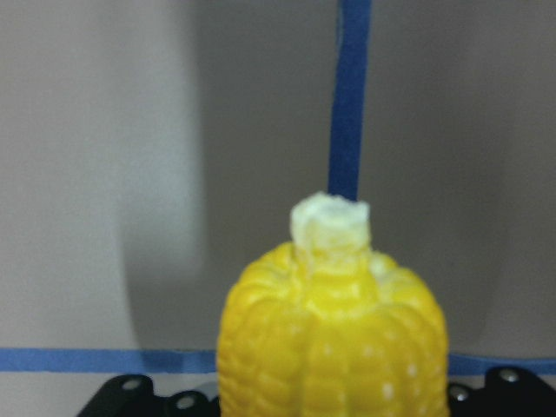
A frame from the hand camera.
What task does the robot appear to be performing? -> Grasping or holding an object
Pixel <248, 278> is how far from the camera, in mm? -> The distance from the camera to pixel <248, 278> is 116 mm.
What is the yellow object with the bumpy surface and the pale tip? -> It appears to be a toy ear of corn.
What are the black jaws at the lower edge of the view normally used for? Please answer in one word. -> Gripping
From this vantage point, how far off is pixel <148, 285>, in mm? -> The range from the camera to pixel <148, 285> is 141 mm.
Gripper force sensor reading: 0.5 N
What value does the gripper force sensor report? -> 0.5 N
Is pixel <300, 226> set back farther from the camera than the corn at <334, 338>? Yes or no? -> Yes
